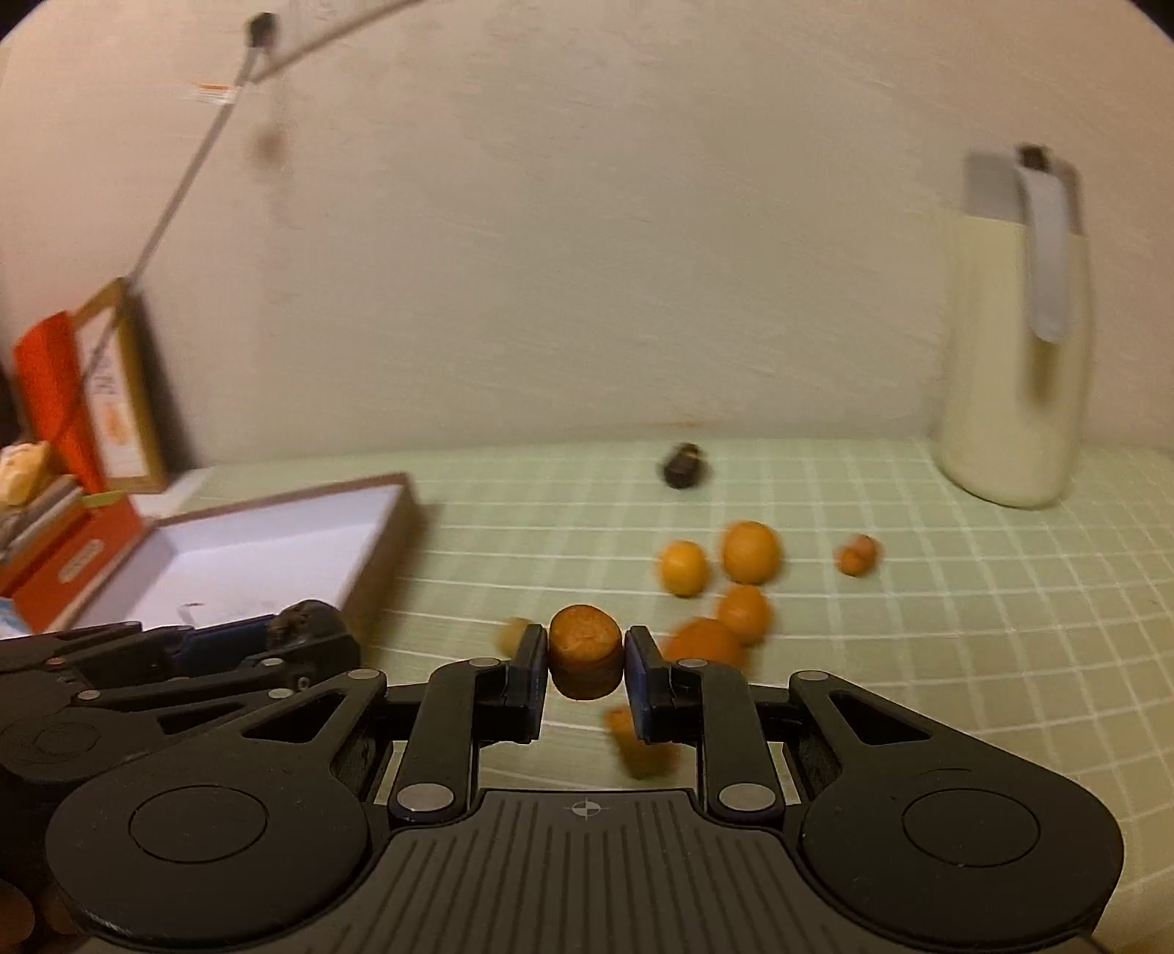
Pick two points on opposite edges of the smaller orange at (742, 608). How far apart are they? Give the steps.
Actual span ≈ 3.1 cm
Edges: (726, 592), (766, 632)
Span in the image = √((766 - 726)² + (632 - 592)²) = 57 px
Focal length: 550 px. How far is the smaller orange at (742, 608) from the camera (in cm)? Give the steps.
Depth = focal length × actual span / span in the image = 550 × 3.1 / 57 = 29.9 cm
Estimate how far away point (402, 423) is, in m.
0.60
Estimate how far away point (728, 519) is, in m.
0.40
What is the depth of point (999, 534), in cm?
32.2
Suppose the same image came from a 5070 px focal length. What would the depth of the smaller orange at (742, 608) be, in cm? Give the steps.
Depth = focal length × actual span / span in the image = 5070 × 3.1 / 57 = 275.7 cm
